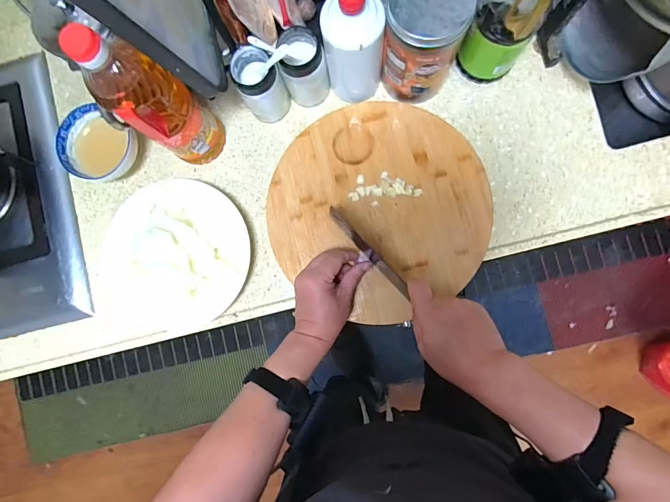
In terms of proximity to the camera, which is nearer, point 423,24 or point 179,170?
point 423,24

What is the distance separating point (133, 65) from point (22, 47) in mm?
427

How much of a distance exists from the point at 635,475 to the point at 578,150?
16.84 inches

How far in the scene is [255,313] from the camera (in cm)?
56.8

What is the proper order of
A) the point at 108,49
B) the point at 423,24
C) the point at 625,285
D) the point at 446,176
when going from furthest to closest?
the point at 625,285 > the point at 446,176 > the point at 423,24 > the point at 108,49

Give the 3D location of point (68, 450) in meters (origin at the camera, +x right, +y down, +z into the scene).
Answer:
(-1.006, 0.754, 1.403)

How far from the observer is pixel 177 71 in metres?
0.406

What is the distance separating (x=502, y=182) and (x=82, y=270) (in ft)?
2.200

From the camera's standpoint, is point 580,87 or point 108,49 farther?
point 580,87

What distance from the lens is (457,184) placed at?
1.758 ft

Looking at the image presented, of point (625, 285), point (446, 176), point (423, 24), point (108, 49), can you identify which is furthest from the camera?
point (625, 285)

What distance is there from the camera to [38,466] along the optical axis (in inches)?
54.85

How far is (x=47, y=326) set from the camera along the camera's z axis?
593mm

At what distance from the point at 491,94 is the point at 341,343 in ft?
3.279

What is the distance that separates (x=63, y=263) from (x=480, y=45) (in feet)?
2.275

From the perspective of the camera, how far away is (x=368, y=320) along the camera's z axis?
1.759 feet

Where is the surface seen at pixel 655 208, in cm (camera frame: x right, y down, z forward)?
(46.1, -6.2, 53.4)

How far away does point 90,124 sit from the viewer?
1.863ft

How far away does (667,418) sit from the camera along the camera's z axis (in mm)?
1307

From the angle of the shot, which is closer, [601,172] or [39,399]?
[601,172]

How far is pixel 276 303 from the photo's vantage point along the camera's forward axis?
1.859ft

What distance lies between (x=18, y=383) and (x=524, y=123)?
5.934 ft

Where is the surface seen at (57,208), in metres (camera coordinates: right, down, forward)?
(-0.445, -0.068, 0.598)
